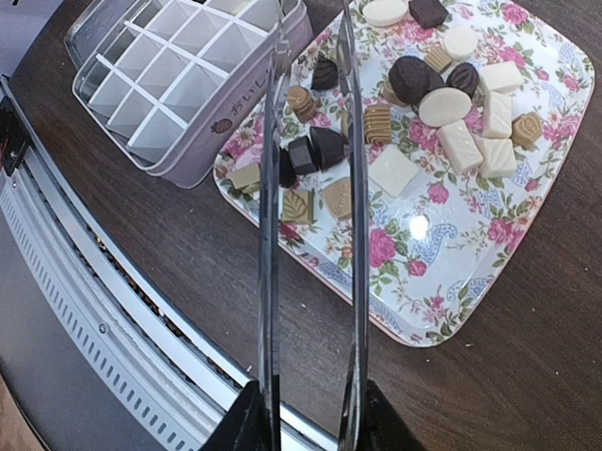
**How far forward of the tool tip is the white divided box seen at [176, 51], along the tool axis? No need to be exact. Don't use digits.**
Twenty centimetres

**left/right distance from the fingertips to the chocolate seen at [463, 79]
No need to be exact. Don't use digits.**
Right eleven centimetres

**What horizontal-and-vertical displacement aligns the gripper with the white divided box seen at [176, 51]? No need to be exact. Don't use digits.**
Left eleven centimetres and up thirteen centimetres

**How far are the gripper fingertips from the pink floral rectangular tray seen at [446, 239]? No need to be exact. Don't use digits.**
Sixteen centimetres

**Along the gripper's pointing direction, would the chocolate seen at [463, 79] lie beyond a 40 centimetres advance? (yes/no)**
No

